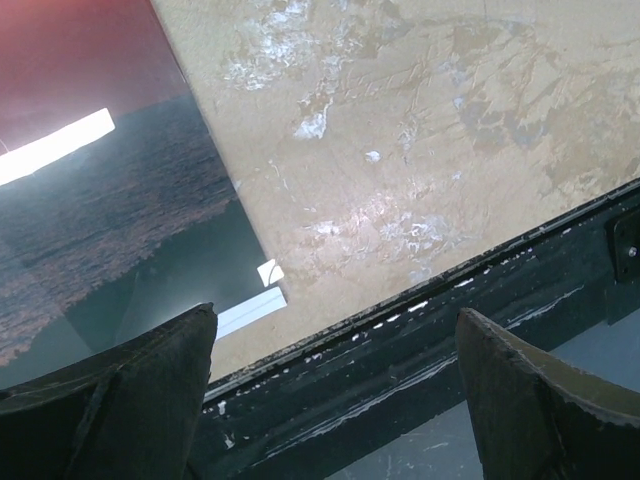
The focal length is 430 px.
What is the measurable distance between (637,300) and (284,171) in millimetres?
390

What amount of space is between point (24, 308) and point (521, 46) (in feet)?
1.228

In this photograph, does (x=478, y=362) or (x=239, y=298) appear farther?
(x=239, y=298)

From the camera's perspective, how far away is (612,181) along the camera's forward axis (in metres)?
0.368

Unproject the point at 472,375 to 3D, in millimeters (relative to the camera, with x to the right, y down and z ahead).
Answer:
(45, 40, 123)

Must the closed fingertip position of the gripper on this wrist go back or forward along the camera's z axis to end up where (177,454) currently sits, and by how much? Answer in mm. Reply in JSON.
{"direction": "back", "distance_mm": 31}

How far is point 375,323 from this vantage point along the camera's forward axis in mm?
338

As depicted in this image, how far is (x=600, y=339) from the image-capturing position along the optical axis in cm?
41.2

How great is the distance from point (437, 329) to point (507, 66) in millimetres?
215

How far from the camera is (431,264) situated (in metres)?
0.335

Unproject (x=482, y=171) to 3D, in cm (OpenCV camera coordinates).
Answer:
(12.8, -5.4, 32.7)

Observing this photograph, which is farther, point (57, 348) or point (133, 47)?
point (57, 348)

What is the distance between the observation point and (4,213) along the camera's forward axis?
24.9 cm

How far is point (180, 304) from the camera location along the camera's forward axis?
11.24 inches

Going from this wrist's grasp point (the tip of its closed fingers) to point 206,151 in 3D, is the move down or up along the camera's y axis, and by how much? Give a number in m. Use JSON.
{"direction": "up", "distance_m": 0.079}

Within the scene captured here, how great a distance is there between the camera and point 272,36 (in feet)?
0.865

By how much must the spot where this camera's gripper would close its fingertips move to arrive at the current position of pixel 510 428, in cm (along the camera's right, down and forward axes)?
(3.7, 1.7, -5.5)

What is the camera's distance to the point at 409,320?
346 mm

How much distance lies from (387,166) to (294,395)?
187 millimetres

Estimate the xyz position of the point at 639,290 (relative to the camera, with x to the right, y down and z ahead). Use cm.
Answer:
(33.0, 5.2, 41.0)

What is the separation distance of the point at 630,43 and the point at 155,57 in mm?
369

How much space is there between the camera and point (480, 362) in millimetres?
116

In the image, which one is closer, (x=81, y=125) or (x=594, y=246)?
(x=81, y=125)

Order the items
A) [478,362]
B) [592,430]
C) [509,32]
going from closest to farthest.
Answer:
[592,430], [478,362], [509,32]

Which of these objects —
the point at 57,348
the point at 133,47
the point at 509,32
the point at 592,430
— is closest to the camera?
the point at 592,430

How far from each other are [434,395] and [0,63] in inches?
14.61

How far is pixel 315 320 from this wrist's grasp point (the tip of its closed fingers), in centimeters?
17.4
